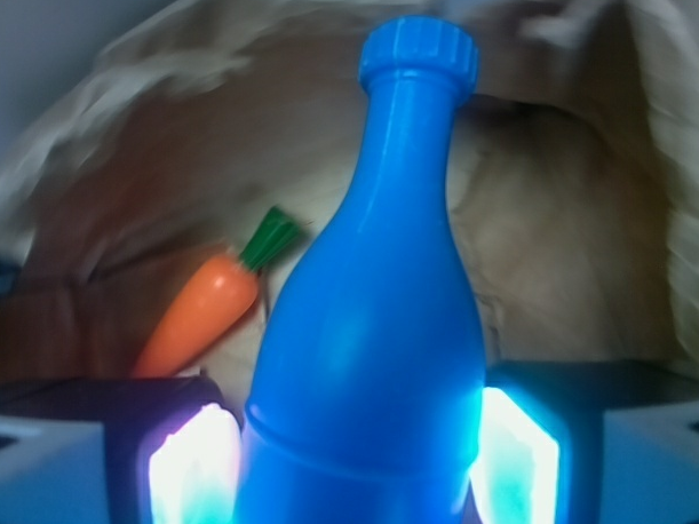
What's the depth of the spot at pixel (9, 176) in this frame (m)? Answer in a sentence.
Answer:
It's 0.097 meters away.
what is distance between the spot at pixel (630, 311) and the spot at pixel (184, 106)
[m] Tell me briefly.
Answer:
About 0.206 meters apart.
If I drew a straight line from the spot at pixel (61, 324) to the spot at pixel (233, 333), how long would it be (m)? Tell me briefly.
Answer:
0.082 meters
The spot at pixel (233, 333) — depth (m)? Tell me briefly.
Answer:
0.190 meters from the camera.
